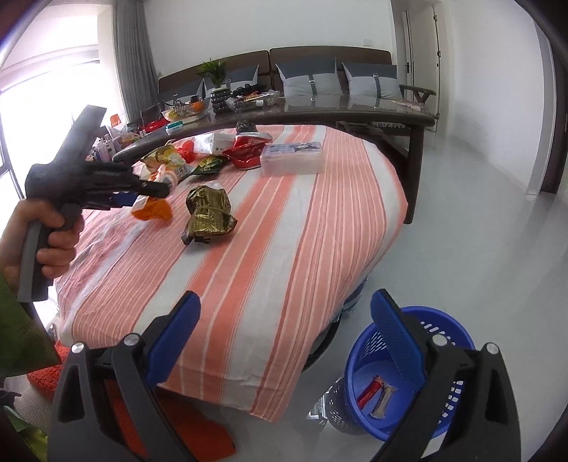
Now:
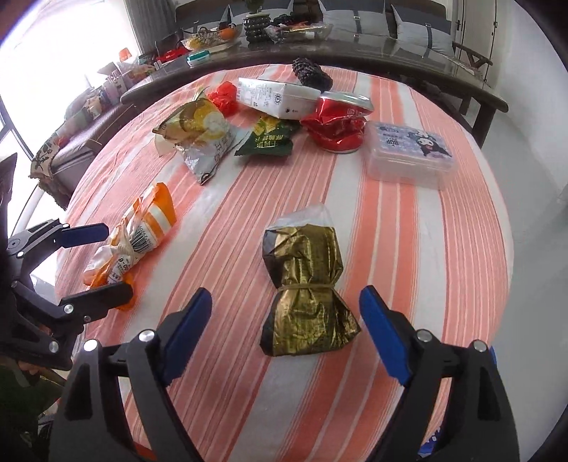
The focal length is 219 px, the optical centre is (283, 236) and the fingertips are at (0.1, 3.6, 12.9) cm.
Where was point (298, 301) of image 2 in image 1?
[200, 212]
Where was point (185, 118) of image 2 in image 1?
[158, 154]
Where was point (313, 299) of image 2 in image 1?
[208, 210]
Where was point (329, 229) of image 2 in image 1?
[222, 190]
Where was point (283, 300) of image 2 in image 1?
[193, 214]
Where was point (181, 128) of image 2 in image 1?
[156, 160]
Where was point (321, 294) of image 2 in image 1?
[214, 211]
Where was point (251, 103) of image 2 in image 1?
[200, 150]
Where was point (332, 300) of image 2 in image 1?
[221, 214]
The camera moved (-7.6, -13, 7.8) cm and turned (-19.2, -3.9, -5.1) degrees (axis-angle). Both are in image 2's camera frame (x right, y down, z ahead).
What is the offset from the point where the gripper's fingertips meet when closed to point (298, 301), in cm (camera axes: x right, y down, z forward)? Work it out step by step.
Same point in image 1: (200, 212)
Lens distortion: small
With the camera's turn undone = (200, 212) rotated by (19.2, 3.9, 5.1) degrees = (215, 126)
Disparity in y = 126 - 301 = -175 px
Pixels from centre = 126 - 236 = -110 px
Depth = (focal length * move down - pixels from centre * move ahead) / disparity = (219 * (-13) - (-110) * 7.8) / (-175) = (-2847 - (-858)) / (-175) = -1989 / (-175) = 11.4 cm
Right of the camera = (x - centre x) * depth / focal length = (298 - 283) * 11.4 / 219 = 0.8 cm
Down from the camera = (y - centre y) * depth / focal length = (301 - 236) * 11.4 / 219 = 3.4 cm
Offset = (right, down, depth) - fingertips = (0.8, 3.4, 11.4) - (0.1, 3.6, 12.9) = (0.7, -0.2, -1.5) cm
Is that point where the fingertips would close? yes
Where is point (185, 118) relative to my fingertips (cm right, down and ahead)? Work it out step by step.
Same point in image 1: (158, 154)
Lens distortion: too large to triangulate
Estimated depth: about 16.7 cm
Right of the camera: about -9.1 cm
Down from the camera: about -11.0 cm
Offset = (right, down, depth) - fingertips = (-9.1, -11.0, 16.7) - (0.1, 3.6, 12.9) = (-9.2, -14.6, 3.8) cm
Is that point where the fingertips would close? no
